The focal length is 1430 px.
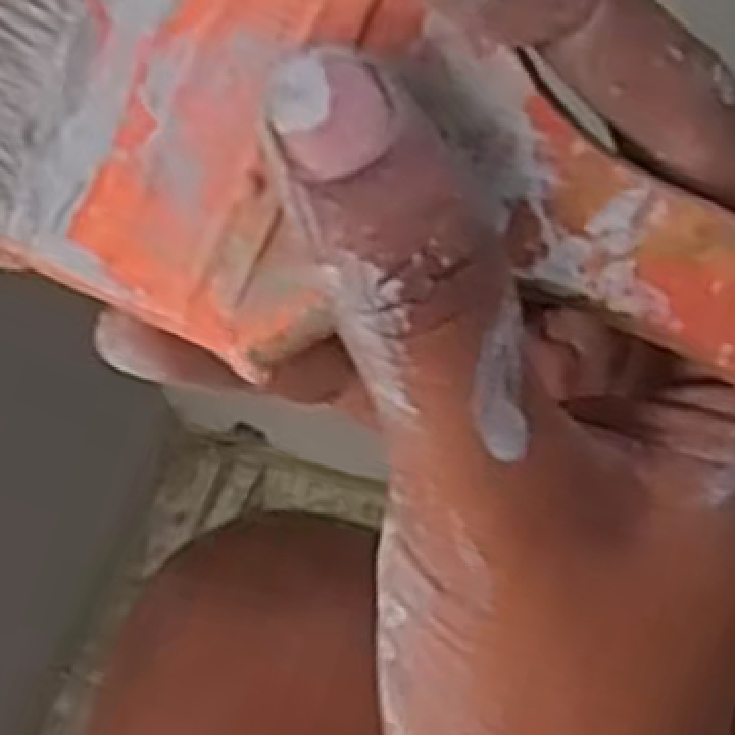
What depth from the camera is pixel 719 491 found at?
185 mm

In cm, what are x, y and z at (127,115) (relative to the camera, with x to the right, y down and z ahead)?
(-2.9, -3.1, 17.8)

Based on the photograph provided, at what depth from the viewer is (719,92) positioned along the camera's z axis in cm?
17.9

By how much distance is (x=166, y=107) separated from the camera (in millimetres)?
179

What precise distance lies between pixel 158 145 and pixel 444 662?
0.242 feet

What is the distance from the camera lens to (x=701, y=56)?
177 millimetres

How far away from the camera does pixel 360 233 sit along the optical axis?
0.17m

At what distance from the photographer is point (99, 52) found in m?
0.18

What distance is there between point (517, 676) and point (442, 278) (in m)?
0.05

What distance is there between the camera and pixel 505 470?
17.3cm

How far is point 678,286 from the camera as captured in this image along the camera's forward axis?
0.584 feet

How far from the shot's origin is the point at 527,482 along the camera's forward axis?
0.17 m

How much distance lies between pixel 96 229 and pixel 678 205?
2.85 inches

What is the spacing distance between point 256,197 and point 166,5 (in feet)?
0.08

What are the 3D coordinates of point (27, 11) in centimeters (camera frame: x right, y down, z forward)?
(-4.1, -4.3, 17.8)

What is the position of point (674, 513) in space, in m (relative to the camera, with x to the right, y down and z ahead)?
(0.040, 0.019, 0.183)
